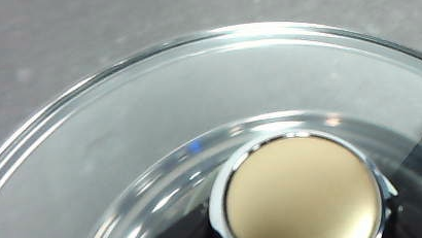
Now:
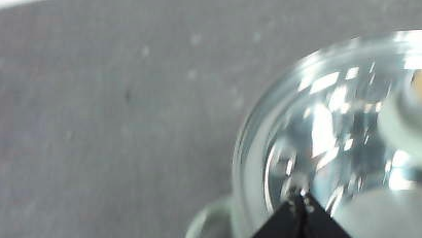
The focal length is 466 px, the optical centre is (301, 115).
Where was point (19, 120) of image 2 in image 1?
out of view
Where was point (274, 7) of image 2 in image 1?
[123, 10]
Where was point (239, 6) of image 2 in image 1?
[78, 12]
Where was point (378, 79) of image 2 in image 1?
hidden
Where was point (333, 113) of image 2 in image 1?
hidden
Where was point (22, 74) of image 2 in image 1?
out of view
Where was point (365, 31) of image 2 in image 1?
hidden
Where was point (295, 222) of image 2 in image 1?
on the gripper
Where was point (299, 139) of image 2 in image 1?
out of view
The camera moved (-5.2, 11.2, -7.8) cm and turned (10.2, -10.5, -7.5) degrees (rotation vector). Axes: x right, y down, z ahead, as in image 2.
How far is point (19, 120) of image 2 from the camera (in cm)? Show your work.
Same point in image 1: out of view, so can't triangulate
Depth ≈ 52.4 cm
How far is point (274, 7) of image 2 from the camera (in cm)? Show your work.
Same point in image 1: (123, 10)
Lens distortion: small
With the camera's turn undone = (123, 10) rotated by (-10.2, 10.5, 7.5) degrees = (227, 82)
Shift in y = 82 - 7 = 75 px
Pixels from centre = 82 - 115 = -33 px
Depth = (focal length * move down - pixels from centre * move ahead) / shift = (466 * 11.2 - (-33) * (-7.8)) / 75 = (5219.2 - 257.4) / 75 = 4961.8 / 75 = 66.2 cm
